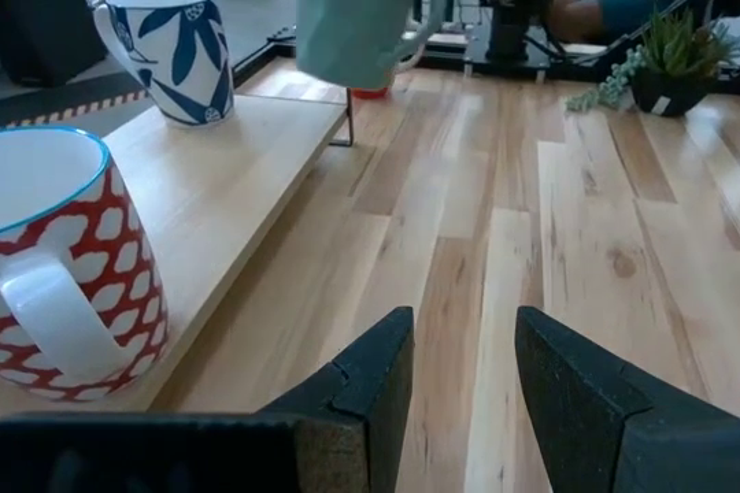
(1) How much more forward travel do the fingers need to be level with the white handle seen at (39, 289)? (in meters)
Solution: 0.028 meters
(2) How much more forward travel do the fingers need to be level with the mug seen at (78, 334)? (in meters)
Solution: 0.030 meters
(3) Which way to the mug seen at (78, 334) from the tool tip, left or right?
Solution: left
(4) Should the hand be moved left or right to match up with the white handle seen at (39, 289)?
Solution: left
